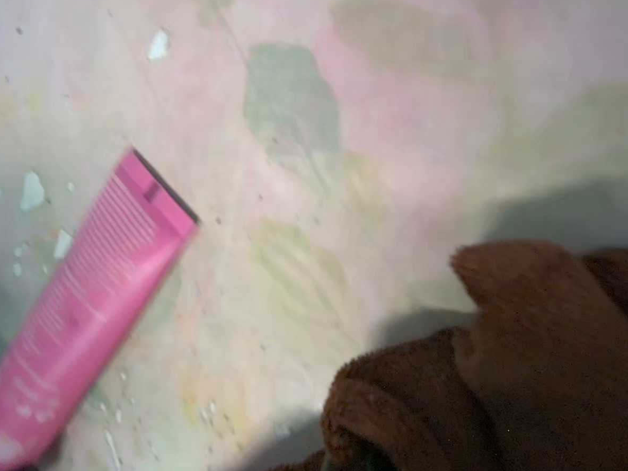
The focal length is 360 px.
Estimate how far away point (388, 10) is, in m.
0.10
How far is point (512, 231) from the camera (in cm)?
8.8
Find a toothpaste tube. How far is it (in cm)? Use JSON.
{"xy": [140, 223], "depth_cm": 12.6}
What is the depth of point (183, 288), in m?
0.13
